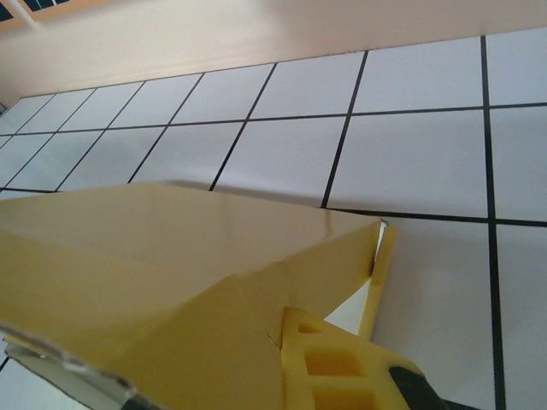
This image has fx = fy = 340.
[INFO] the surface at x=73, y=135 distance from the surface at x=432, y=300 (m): 0.449
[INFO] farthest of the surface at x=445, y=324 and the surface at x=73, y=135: surface at x=73, y=135
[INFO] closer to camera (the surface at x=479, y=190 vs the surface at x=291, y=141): surface at x=479, y=190
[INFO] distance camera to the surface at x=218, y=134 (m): 0.329
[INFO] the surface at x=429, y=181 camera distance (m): 0.219
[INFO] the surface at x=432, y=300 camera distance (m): 0.174
